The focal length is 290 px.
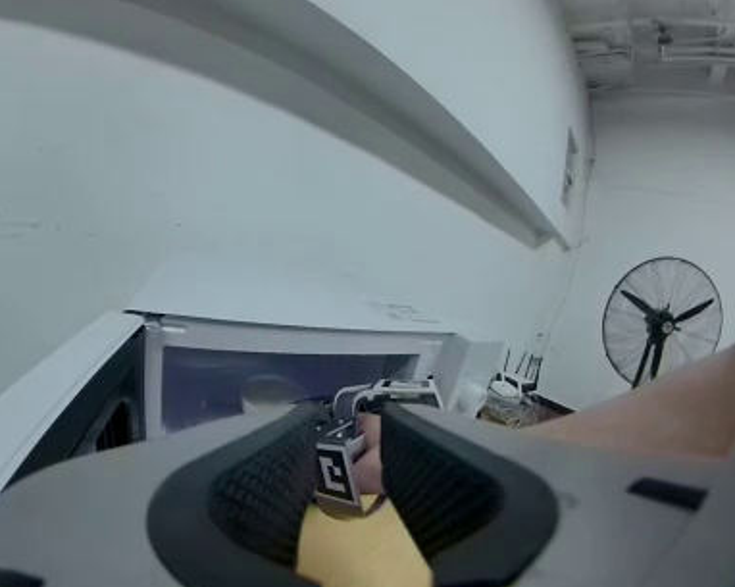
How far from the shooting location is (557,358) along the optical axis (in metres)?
2.46

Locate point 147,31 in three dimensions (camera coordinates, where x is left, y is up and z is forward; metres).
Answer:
(0.423, 0.495, 0.336)

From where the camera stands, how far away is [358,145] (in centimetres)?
75.8

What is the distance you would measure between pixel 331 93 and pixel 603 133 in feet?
10.24

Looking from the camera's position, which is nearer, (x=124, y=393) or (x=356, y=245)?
(x=124, y=393)

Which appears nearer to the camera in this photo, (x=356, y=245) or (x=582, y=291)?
(x=356, y=245)

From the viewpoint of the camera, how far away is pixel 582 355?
2314 millimetres

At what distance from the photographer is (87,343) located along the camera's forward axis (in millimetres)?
132

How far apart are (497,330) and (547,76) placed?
162.1 cm

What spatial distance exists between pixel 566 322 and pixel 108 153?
3142 mm

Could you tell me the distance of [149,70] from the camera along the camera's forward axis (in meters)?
0.37

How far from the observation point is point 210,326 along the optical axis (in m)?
0.23

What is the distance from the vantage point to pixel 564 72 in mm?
1546

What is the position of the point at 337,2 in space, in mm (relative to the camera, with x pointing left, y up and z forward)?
(53, 582, 416)

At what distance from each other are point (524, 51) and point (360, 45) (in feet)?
3.75

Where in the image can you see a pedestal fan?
(660, 318)

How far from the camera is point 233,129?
20.57 inches

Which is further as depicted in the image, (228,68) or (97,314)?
(228,68)
